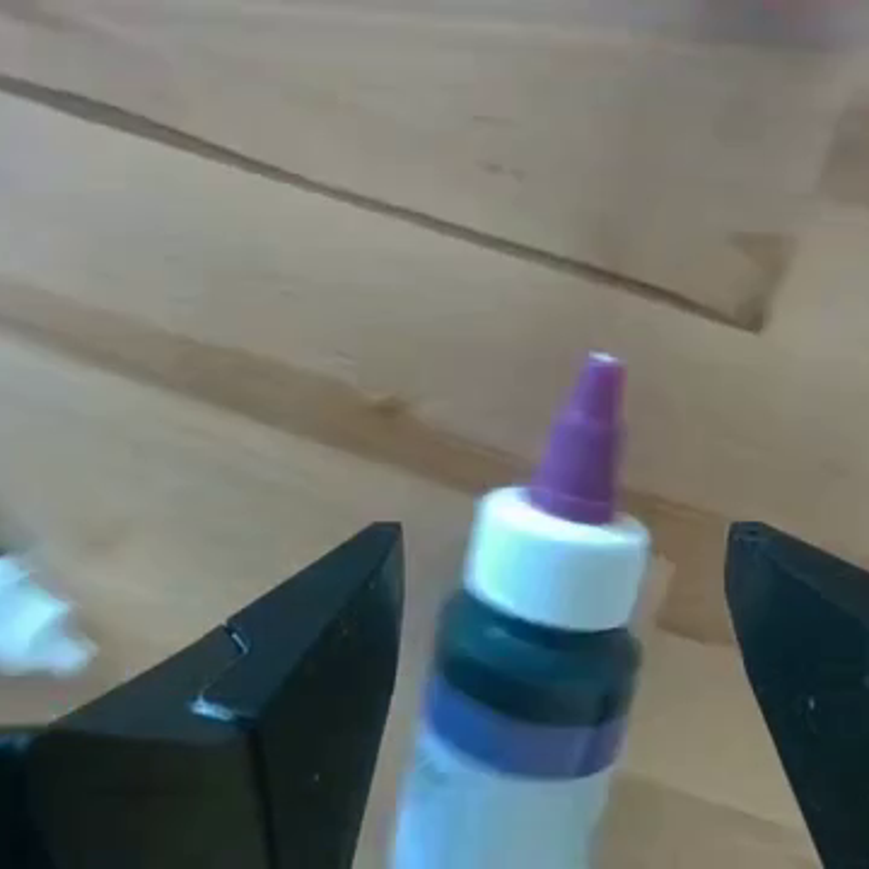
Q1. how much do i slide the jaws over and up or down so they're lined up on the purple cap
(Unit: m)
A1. Jog 0.001 meters to the left and 0.007 meters up.

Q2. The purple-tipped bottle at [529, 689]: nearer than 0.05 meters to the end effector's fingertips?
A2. Yes.

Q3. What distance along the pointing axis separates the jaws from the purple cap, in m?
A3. 0.010 meters in the pointing direction.

